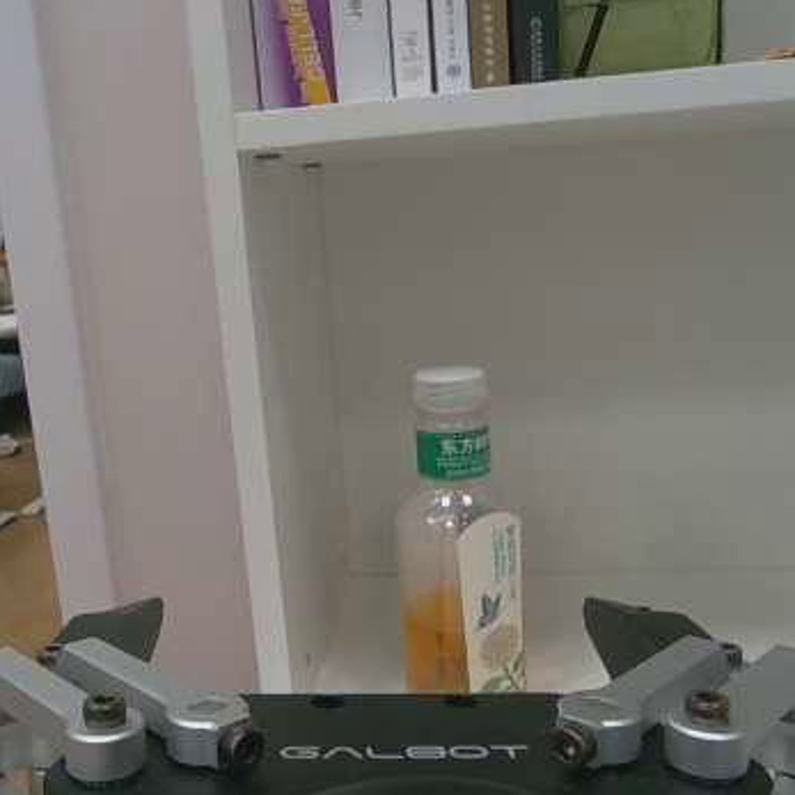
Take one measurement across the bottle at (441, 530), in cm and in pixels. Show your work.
True size ≈ 6.6 cm
Edges: (396, 533), (515, 527)
Size in the image = √((515 − 396)² + (533 − 527)²) = 119 px
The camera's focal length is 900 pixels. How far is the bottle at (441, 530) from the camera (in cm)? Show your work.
Distance = focal length × true size ÷ size in the image = 900 × 6.6 ÷ 119 = 49.9 cm
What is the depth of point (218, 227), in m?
0.45
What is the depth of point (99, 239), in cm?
72.8
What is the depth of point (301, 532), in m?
0.55
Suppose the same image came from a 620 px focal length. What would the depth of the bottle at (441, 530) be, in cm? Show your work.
Distance = focal length × true size ÷ size in the image = 620 × 6.6 ÷ 119 = 34.4 cm
